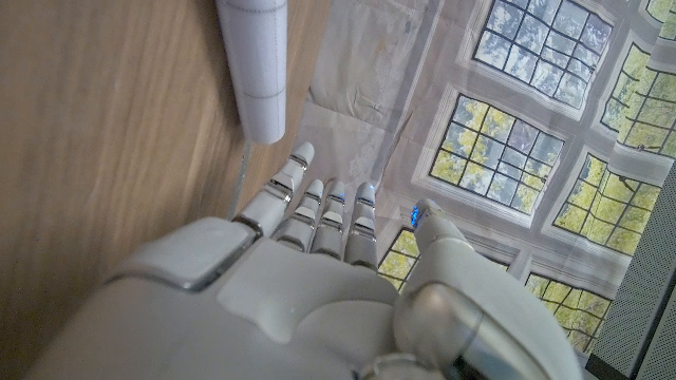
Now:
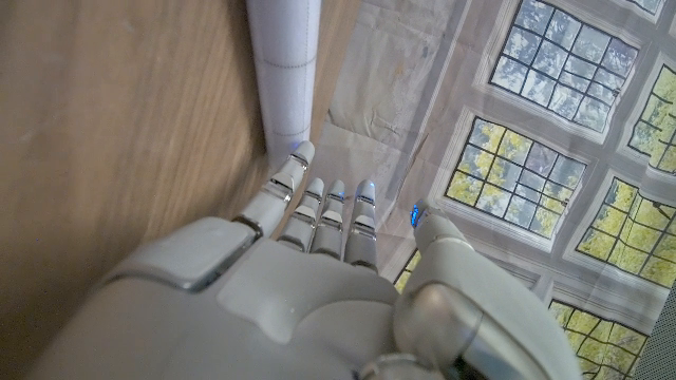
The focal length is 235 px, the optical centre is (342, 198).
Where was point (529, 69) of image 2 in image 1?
[512, 44]
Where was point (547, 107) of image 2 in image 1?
[529, 83]
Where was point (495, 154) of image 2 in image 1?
[479, 132]
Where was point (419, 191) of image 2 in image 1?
[404, 171]
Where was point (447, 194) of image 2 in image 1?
[431, 173]
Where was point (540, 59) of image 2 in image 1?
[522, 34]
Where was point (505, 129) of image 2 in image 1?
[488, 106]
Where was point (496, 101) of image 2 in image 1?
[480, 78]
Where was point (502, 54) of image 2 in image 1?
[485, 28]
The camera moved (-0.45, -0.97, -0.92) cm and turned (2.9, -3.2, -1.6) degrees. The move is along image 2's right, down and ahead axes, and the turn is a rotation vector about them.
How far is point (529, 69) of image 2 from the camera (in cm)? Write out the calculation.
Match in image 1: (512, 44)
Lens distortion: small, but non-square pixels can throw off triangulation
Depth ~ 47.1 cm
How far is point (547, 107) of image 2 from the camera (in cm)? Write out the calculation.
Match in image 1: (529, 83)
Lens distortion: small, but non-square pixels can throw off triangulation
Depth ~ 48.0 cm
